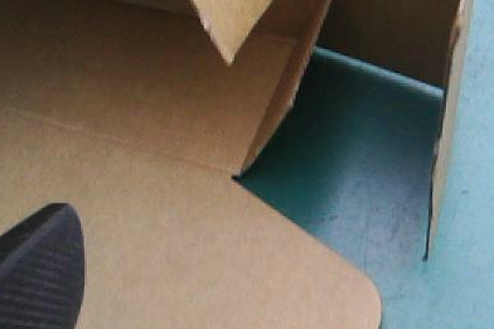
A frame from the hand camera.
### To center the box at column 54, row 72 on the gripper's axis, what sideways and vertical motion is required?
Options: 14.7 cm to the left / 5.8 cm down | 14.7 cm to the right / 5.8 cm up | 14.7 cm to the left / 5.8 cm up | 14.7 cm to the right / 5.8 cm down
14.7 cm to the left / 5.8 cm down

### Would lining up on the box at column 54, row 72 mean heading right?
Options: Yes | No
No

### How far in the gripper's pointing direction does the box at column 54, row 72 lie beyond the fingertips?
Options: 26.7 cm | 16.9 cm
26.7 cm

